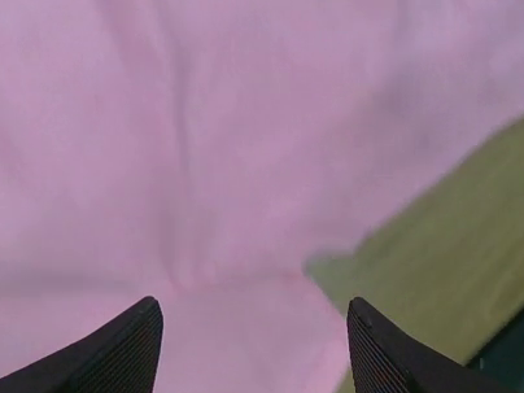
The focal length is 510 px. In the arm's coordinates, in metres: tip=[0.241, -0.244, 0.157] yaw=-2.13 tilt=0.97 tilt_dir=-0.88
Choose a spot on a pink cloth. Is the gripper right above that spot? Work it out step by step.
Pink cloth: at (109, 116)
Where the gripper would land: (152, 283)
Offset right in the image ≈ -0.023 m
Offset up in the image ≈ 0.092 m
Image right, in the arm's axes = (cos(yaw), sin(yaw)) = (cos(-2.13), sin(-2.13)) = (-0.531, -0.848)
Image up, in the arm's axes = (-sin(yaw), cos(yaw)) = (0.848, -0.531)
Move = offset right × image right + offset up × image up = -0.023 × (-0.531, -0.848) + 0.092 × (0.848, -0.531) = (0.090, -0.029) m
Target = tip + move = (0.241, -0.244) + (0.090, -0.029) = (0.331, -0.273) m
Distance to move = √(0.090² + (-0.029)²) = 0.095 m
Lined up (within 0.02 m)? 0.095 ≥ 0.02, so no
